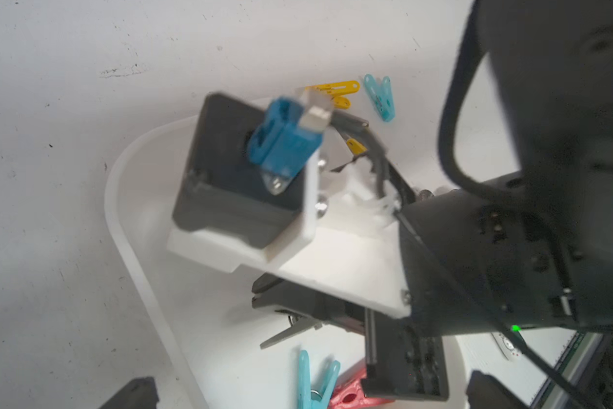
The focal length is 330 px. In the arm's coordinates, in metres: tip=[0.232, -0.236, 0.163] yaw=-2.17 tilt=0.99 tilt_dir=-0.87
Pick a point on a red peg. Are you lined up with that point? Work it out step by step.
Red peg: pixel (347, 399)
Where the gripper would land if it went straight down: (205, 374)
Offset right in the image ≈ 0.108 m
Offset up in the image ≈ -0.016 m
Image right, in the arm's axes = (cos(yaw), sin(yaw)) = (cos(-2.17), sin(-2.17)) = (-0.564, -0.826)
Image up, in the arm's axes = (-sin(yaw), cos(yaw)) = (0.826, -0.564)
Move = offset right * image right + offset up * image up = 0.108 * (-0.564, -0.826) + (-0.016) * (0.826, -0.564) = (-0.074, -0.080) m
Target = tip + move = (0.232, -0.236) + (-0.074, -0.080) = (0.158, -0.316) m
Distance to move = sqrt((-0.074)^2 + (-0.080)^2) = 0.109 m
Lined up (within 0.02 m)? 0.109 >= 0.02, so no
